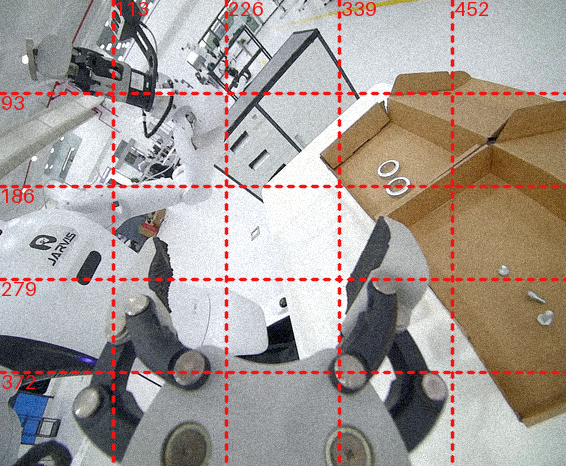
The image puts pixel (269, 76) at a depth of ninety-one centimetres.
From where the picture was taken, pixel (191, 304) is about forty-nine centimetres away.
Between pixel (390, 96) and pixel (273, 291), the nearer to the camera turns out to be pixel (390, 96).
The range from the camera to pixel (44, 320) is twenty-nine centimetres.
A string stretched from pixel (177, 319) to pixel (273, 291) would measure one hundred thirty-one centimetres.
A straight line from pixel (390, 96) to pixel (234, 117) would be sixty-nine centimetres long.
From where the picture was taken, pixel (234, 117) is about ninety-nine centimetres away.
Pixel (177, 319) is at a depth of forty-five centimetres.
